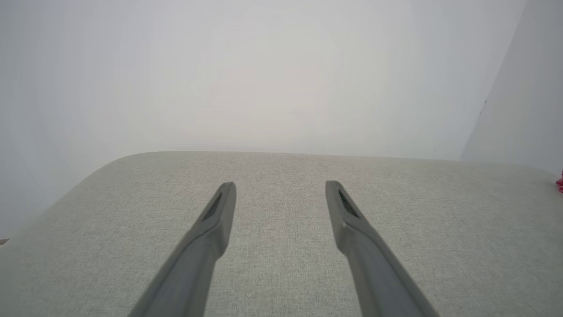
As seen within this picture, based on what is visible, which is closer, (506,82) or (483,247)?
(483,247)

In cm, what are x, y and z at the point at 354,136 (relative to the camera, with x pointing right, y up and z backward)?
(22.4, 6.7, -69.1)

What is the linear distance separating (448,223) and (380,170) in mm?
148

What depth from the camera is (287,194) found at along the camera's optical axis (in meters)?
0.352

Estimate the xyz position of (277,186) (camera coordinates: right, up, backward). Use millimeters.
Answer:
(-5, -44, -371)

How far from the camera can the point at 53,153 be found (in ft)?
2.181

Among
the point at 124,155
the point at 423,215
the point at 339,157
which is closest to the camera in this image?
the point at 423,215

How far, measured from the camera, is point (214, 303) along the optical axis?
0.212 metres

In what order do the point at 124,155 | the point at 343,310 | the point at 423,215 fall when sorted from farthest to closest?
the point at 124,155 → the point at 423,215 → the point at 343,310

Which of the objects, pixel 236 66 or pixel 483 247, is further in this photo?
pixel 236 66

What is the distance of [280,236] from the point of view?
277 millimetres

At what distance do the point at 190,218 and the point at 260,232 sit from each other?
98mm

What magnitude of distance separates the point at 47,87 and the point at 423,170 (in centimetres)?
93.5

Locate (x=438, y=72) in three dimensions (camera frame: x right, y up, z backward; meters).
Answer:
(0.444, 0.242, -0.613)

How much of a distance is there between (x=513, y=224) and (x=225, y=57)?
64.3 cm

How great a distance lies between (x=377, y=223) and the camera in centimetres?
30.1

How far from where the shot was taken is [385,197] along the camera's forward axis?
0.351 meters

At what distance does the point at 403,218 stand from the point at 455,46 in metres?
0.559

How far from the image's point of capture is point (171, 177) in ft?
1.307

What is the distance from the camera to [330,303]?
215mm

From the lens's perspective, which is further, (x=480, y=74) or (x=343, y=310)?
(x=480, y=74)

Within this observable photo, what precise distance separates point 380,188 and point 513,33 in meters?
0.653

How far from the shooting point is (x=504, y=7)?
53.5 centimetres
